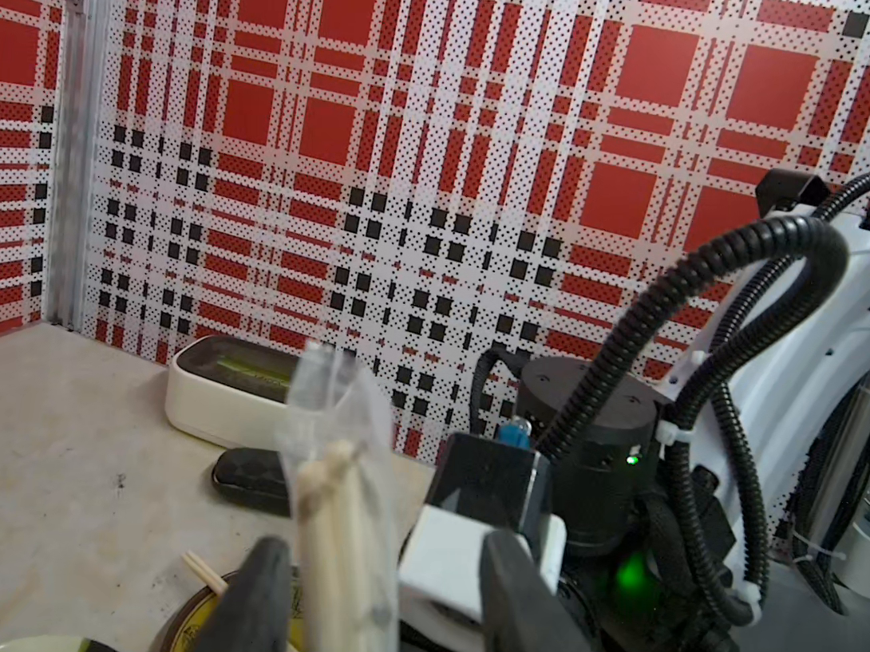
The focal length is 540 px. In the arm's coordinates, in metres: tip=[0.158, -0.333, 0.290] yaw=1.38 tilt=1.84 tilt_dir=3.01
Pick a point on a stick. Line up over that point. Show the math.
Stick: pixel (195, 563)
Going straight down, the gripper lands: below the image
Error right in the image ~ -0.098 m
Error up in the image ~ 0.271 m
Image right, in the arm's axes = (cos(yaw), sin(yaw)) = (cos(1.38), sin(1.38)) = (0.190, 0.982)
Image up, in the arm's axes = (-sin(yaw), cos(yaw)) = (-0.982, 0.190)
Move = error right * image right + error up * image up = -0.098 * (0.190, 0.982) + 0.271 * (-0.982, 0.190) = (-0.285, -0.045) m
Goal = tip + move = (0.158, -0.333) + (-0.285, -0.045) = (-0.127, -0.378) m
Length of the move = sqrt((-0.285)**2 + (-0.045)**2) = 0.289 m
Lined up to begin with (within 0.02 m)? 0.289 >= 0.02, so no
